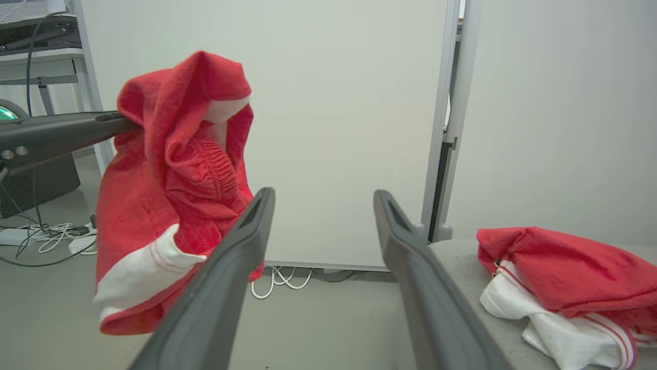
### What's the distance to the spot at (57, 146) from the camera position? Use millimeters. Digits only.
137

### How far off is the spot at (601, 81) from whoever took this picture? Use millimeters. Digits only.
576

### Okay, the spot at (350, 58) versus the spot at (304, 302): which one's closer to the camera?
spot at (350, 58)

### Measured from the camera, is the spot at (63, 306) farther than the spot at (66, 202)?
no

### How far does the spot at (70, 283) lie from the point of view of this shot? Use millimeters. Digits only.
853

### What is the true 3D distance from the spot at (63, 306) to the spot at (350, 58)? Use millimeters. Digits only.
1146

